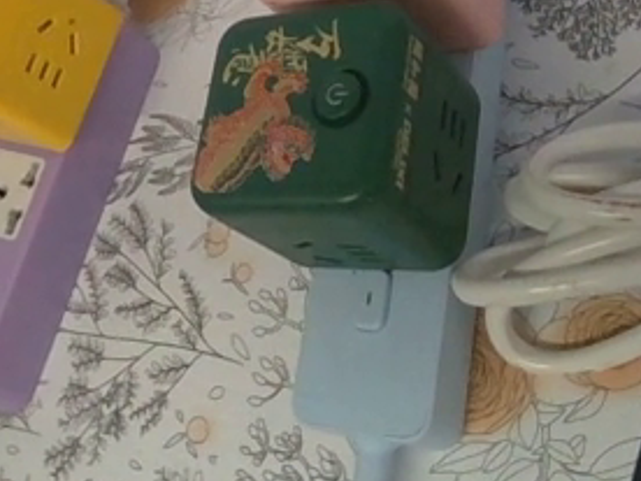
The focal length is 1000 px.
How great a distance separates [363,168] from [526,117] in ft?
0.320

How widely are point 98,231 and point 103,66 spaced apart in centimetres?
6.6

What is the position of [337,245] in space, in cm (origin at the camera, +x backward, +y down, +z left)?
(-26.9, 0.1, -0.4)

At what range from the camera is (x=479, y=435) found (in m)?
0.294

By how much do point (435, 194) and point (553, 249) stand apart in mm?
33

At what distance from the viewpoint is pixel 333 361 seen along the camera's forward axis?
11.49 inches

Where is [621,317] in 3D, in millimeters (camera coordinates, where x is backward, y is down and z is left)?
(-285, 20, -80)

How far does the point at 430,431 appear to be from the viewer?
10.85 inches

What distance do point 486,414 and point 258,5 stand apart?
0.182 meters

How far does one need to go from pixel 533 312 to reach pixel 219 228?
120 mm

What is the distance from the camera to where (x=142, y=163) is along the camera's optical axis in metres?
0.390

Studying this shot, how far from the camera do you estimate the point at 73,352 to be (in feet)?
1.241

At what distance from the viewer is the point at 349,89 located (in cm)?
24.1

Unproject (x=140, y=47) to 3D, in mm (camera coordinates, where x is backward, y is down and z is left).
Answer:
(-392, -78, 73)

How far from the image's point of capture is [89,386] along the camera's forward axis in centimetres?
36.9

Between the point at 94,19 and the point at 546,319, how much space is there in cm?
19.1

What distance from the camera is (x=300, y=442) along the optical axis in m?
0.321

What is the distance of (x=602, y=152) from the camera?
279 mm
